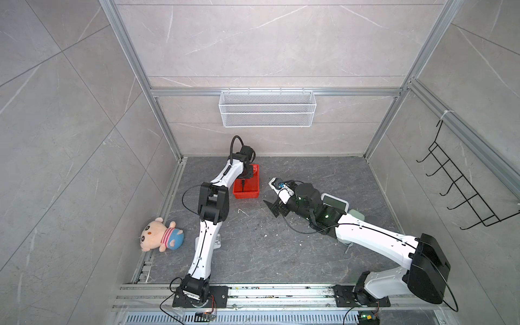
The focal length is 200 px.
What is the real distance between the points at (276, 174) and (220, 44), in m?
0.679
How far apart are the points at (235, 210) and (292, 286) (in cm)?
42.5
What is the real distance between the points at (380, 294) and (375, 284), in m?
0.039
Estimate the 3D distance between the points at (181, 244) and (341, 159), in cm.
100.0
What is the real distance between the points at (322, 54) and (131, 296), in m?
1.234
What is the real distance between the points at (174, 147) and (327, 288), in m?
1.075
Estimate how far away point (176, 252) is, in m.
0.862
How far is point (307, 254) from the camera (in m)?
0.857
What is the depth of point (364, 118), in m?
1.074
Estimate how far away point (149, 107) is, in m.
0.969
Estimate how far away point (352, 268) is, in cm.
82.2
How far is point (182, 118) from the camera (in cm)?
106.5
